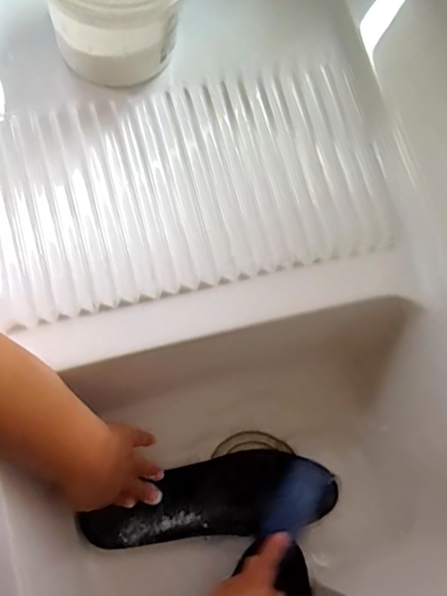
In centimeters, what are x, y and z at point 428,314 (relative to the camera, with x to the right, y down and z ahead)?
(17.5, 1.9, 48.2)

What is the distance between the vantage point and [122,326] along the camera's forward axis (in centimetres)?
41.2

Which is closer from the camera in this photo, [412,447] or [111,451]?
[111,451]

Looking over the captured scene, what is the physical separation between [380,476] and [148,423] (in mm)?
254

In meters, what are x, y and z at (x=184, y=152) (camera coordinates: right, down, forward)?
(-0.038, -0.128, 0.482)

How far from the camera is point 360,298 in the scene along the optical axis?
46.6 centimetres

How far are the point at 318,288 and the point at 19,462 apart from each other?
284 millimetres

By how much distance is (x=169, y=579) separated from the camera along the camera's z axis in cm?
50.4

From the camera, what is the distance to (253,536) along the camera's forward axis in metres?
0.537

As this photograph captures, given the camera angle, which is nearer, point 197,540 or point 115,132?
point 115,132

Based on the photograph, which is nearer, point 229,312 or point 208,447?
point 229,312

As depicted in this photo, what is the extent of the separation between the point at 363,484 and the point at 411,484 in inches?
1.94

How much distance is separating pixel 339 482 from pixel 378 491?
0.040 m

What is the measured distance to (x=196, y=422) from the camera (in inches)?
22.40

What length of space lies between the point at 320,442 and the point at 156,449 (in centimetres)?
18.5

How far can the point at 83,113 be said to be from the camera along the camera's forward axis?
458 millimetres

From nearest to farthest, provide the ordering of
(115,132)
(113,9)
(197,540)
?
(113,9), (115,132), (197,540)

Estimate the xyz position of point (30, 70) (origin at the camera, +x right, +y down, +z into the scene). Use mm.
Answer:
(-186, -214, 498)

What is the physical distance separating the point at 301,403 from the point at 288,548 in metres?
0.157

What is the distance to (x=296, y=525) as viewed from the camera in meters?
0.539

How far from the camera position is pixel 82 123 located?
1.506 ft

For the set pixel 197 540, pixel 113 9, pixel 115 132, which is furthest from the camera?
pixel 197 540

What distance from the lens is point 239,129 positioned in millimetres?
498
